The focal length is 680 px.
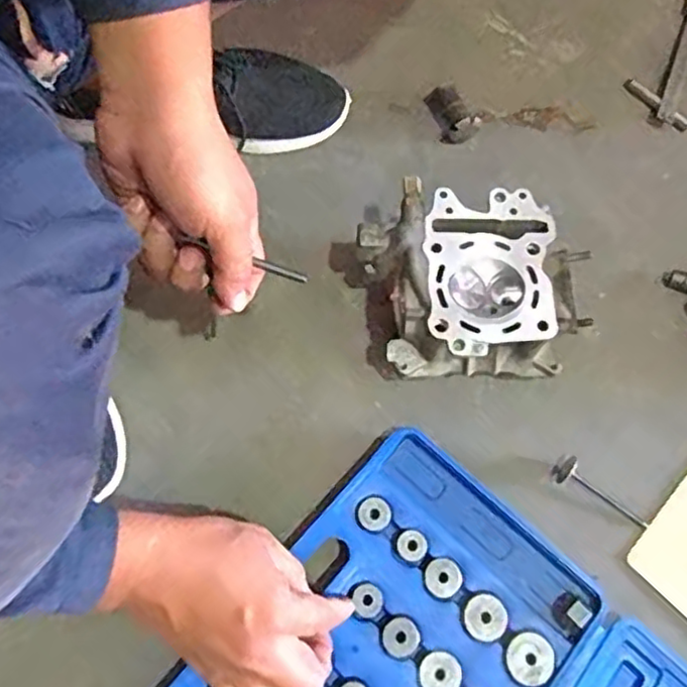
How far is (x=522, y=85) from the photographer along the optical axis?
67.8 cm

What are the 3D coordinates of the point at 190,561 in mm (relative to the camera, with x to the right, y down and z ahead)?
(-88, 125, 413)

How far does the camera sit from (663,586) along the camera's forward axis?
1.693 feet

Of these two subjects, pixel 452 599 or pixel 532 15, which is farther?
pixel 532 15

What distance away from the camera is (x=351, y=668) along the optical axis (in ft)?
1.582

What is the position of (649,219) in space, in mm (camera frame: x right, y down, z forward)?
(288, -118, 618)

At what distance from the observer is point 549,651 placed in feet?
1.586

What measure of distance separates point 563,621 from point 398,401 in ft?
0.654

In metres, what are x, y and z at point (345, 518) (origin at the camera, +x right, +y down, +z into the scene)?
(0.003, 0.126, 0.513)

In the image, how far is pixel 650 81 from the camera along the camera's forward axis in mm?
673

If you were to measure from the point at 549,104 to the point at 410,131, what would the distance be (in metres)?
0.148

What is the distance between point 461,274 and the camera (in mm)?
507

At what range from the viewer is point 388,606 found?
495mm

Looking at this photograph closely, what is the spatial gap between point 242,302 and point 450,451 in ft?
0.745

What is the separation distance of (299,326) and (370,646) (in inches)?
9.90

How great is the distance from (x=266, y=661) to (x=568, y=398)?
1.001 feet

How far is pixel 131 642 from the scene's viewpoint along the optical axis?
0.525 meters

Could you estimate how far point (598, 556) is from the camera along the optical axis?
20.02 inches

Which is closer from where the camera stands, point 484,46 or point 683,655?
point 683,655

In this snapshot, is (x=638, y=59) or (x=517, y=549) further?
(x=638, y=59)

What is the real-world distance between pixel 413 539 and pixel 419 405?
108 millimetres
